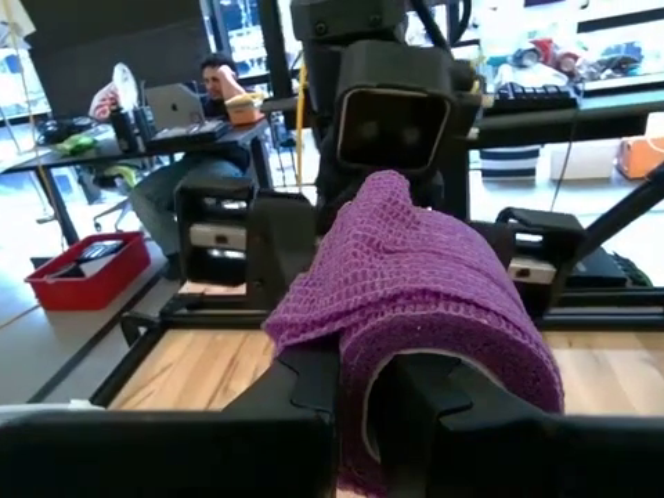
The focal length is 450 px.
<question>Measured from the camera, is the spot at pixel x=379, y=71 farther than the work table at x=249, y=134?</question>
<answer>No.</answer>
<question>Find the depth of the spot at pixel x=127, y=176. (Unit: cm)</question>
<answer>Around 282.6 centimetres.</answer>
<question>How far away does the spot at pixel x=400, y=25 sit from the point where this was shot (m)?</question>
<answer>Around 0.230 metres.</answer>
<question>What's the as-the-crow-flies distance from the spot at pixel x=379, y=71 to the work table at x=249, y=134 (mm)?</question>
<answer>Around 1857 millimetres.</answer>
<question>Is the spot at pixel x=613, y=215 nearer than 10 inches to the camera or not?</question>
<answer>No.</answer>
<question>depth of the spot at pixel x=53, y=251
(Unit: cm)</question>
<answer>Around 305.0 centimetres.</answer>
